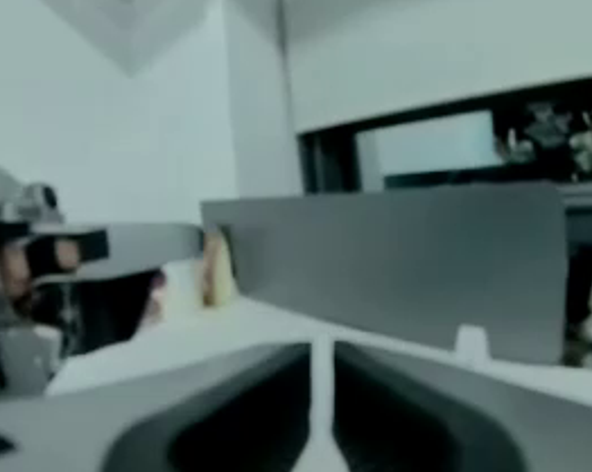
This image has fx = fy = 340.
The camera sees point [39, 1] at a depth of 1.096 m.
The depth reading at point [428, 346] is 0.503 m.
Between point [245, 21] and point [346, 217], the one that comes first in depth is point [346, 217].
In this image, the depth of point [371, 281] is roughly 0.549 m.
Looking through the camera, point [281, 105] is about 0.989 m away.
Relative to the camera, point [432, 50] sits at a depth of 0.650 m.
